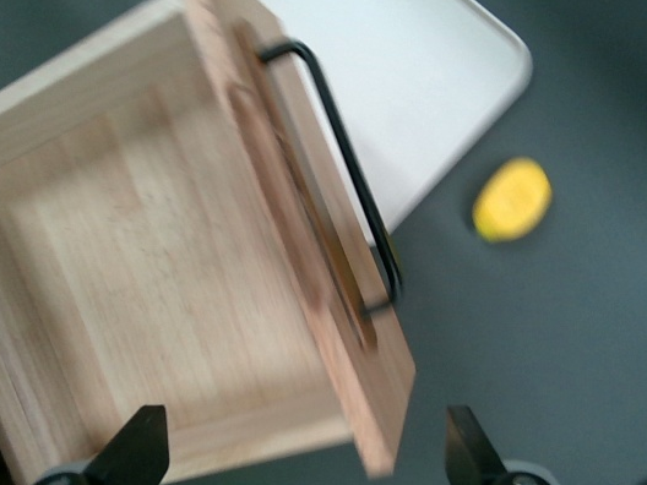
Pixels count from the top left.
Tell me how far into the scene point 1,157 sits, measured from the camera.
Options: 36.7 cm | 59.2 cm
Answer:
36.7 cm
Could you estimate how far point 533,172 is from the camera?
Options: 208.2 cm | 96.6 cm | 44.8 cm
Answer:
44.8 cm
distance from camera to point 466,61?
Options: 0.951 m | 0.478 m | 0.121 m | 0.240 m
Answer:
0.478 m
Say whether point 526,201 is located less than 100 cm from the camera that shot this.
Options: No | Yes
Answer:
Yes
